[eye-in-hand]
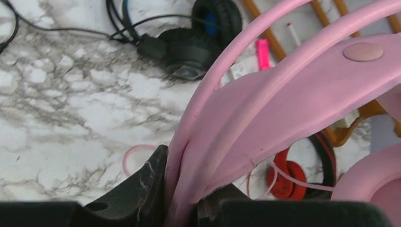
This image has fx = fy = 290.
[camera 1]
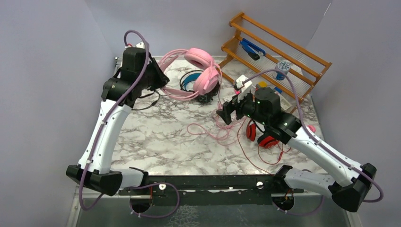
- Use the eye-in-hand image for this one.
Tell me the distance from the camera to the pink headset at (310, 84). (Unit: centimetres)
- I'd estimate 9.6 cm.
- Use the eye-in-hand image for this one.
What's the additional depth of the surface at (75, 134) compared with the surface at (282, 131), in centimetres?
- My estimate is 33.8 cm.
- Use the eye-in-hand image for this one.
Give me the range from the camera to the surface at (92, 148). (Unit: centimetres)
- It's roughly 43.6 cm from the lens.
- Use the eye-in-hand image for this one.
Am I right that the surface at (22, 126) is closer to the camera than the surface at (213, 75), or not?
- No.
